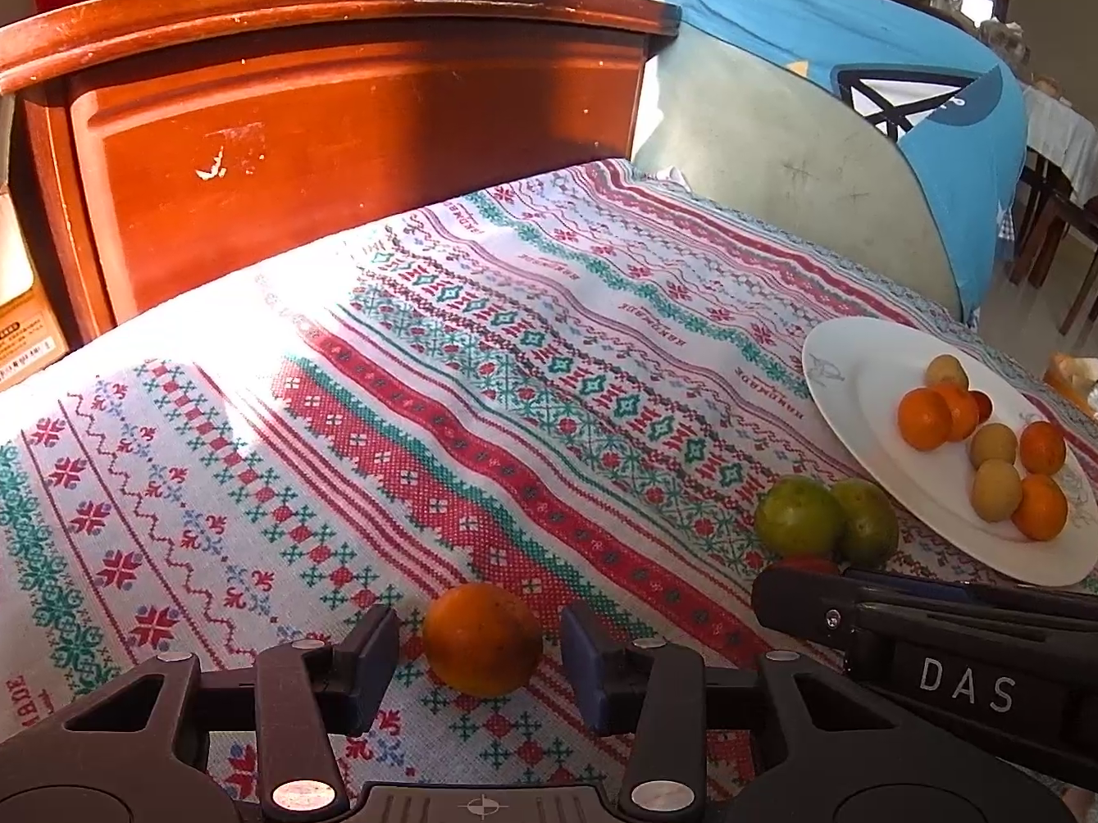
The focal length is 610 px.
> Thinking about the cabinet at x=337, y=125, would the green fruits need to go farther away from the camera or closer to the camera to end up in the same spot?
farther
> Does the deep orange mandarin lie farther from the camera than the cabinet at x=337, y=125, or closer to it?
closer
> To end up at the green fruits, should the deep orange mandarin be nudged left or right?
right
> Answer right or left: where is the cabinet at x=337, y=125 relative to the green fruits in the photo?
left
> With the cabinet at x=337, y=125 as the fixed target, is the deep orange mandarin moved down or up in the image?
up
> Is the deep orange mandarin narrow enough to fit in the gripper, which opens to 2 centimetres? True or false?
false
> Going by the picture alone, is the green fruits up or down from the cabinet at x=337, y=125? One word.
down
